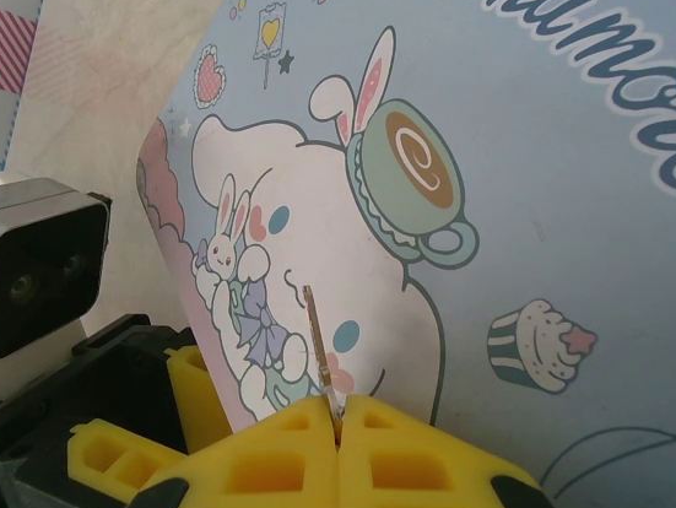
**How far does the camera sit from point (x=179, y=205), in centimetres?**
14.9

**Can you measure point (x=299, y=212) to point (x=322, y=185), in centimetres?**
0.9

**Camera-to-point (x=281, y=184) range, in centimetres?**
11.9

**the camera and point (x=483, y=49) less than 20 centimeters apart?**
Yes

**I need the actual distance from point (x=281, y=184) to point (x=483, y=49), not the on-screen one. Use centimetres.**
5.5

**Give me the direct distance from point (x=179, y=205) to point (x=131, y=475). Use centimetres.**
7.6

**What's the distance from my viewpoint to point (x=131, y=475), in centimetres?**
11.2

